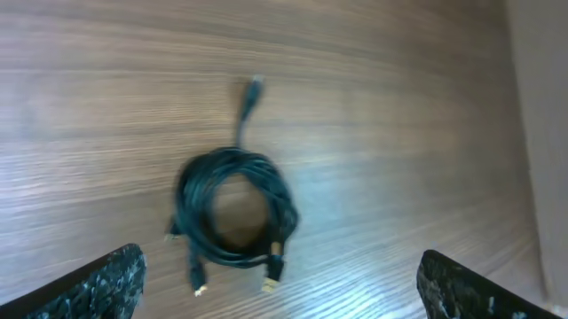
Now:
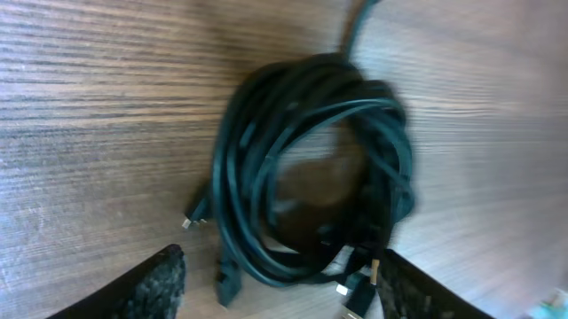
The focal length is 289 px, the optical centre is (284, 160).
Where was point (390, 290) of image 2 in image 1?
on the gripper
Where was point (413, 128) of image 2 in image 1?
[296, 176]
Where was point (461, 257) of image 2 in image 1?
[385, 264]
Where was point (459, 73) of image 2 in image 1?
[314, 142]
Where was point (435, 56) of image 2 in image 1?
[293, 137]
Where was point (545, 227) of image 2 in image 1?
[462, 236]
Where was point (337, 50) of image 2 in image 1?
[232, 145]
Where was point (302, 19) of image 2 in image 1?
[212, 136]
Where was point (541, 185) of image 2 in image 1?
[432, 202]
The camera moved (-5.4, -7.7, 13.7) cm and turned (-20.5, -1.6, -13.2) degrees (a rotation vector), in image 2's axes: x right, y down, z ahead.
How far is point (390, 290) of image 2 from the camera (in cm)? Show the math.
Match in image 1: it moves with the camera, so can't triangulate
Depth by eye ≈ 8.5 cm
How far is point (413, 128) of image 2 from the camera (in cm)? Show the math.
Match in image 1: (296, 176)
Lens distortion: small
With the camera's turn undone = (296, 176) rotated by (20.5, 1.6, 13.2) degrees = (313, 74)
Shift in x = 313 - 413 = -100 px
Pixels from centre = 313 - 284 = 29 px
Depth = (focal length * move right - pixels from centre * move ahead) / shift = (289 * (-5.4) - 29 * 13.7) / (-100) = (-1560.6 - 397.3) / (-100) = -1957.9 / (-100) = 19.6 cm
